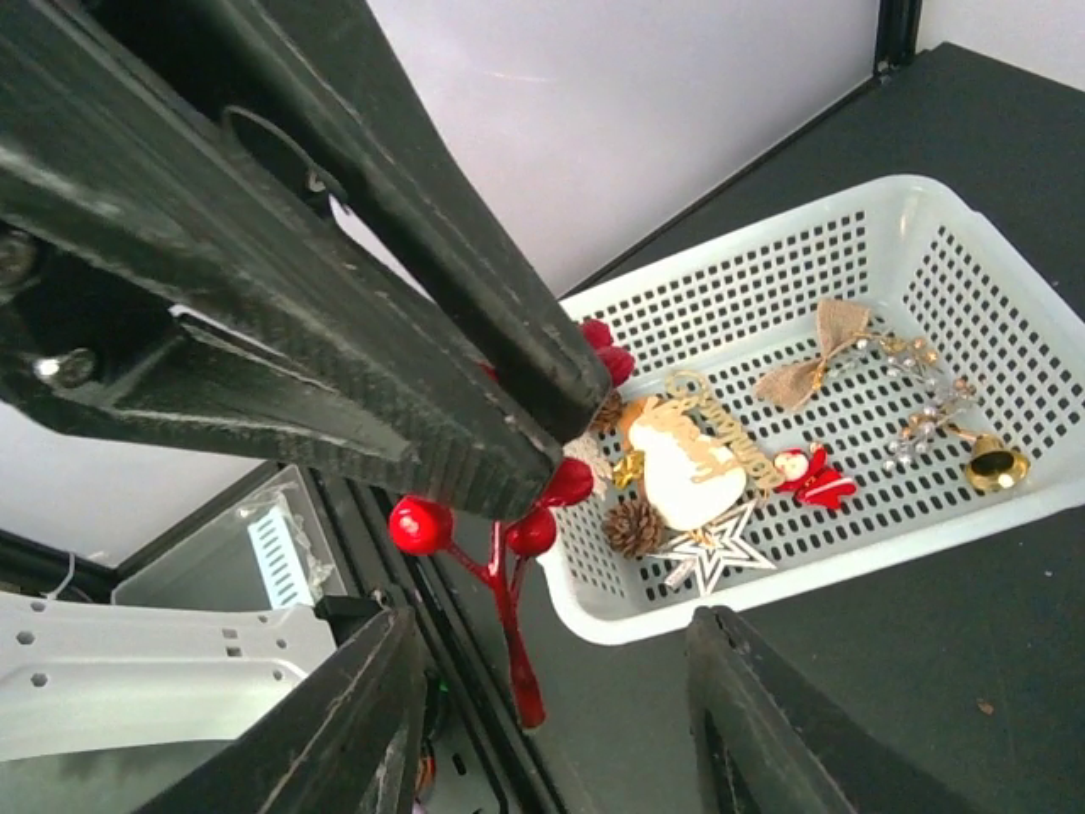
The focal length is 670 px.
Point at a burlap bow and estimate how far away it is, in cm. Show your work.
Pixel: (785, 385)
Opposite edges: (775, 402), (853, 302)
Size in the image = √((853 − 775)² + (402 − 302)²) = 127 px
Actual size ≈ 10.4 cm
Distance from the camera = focal length × actual size / size in the image = 670 × 10.4 / 127 = 54.9 cm
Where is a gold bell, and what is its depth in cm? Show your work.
Pixel: (995, 467)
Opposite edges: (967, 479), (995, 436)
Size in the image = √((995 − 967)² + (479 − 436)²) = 51 px
Actual size ≈ 3.3 cm
Distance from the camera = focal length × actual size / size in the image = 670 × 3.3 / 51 = 43.4 cm
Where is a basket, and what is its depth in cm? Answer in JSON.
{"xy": [721, 309], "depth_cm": 54.2}
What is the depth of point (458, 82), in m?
0.522
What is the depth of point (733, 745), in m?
0.074
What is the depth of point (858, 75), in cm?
74.2
